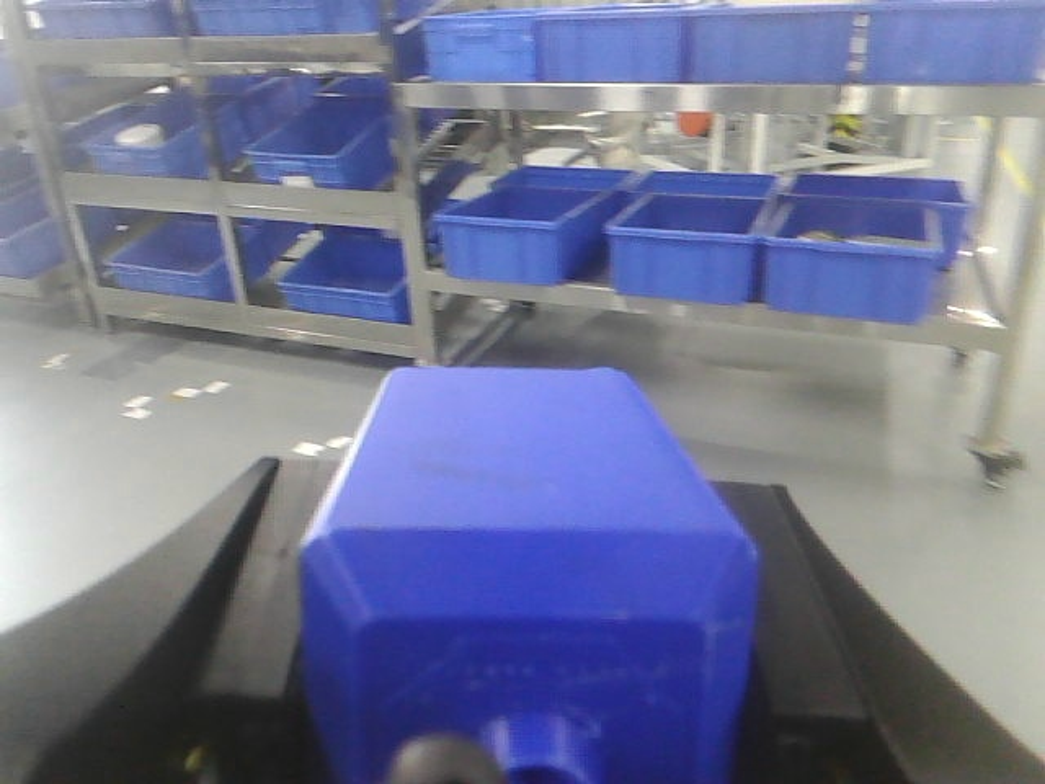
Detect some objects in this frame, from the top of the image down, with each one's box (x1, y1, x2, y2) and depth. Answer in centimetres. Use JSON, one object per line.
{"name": "blue plastic bin", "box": [864, 0, 1045, 83], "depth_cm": 158.7}
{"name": "metal shelving rack", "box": [3, 0, 436, 358], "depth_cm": 234.6}
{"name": "blue plastic bin", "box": [684, 5, 859, 83], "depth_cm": 170.5}
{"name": "blue plastic bin", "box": [536, 5, 686, 83], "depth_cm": 187.4}
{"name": "blue plastic bin", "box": [423, 10, 540, 82], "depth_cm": 200.6}
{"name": "metal shelving rack", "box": [397, 80, 1045, 487], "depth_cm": 159.4}
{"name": "blue plastic bin", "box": [247, 98, 394, 189], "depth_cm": 262.6}
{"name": "blue plastic bin", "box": [789, 175, 972, 268], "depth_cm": 213.0}
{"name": "blue plastic bin", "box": [764, 198, 940, 323], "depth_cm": 168.5}
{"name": "blue plastic bin", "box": [106, 217, 268, 302], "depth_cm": 296.7}
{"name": "blue plastic bin", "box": [278, 229, 410, 323], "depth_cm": 273.0}

